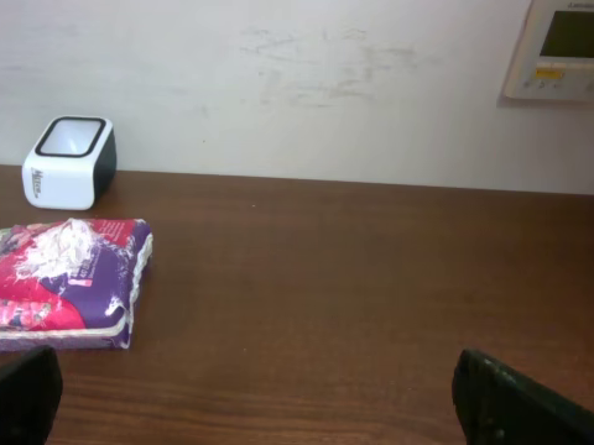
Please determine whether point <222, 354> is closer to the camera than point <250, 63>. Write 1 for yes and 0 for no. -> 1
Point <72, 109> is how far from the camera in millimetres? -> 564 mm
Depth check: which is nearer the camera, point <244, 30> or point <402, 146>? -> Point <244, 30>
Estimate the camera's range to point <547, 68>. (Unit: millimetres) -> 582 mm
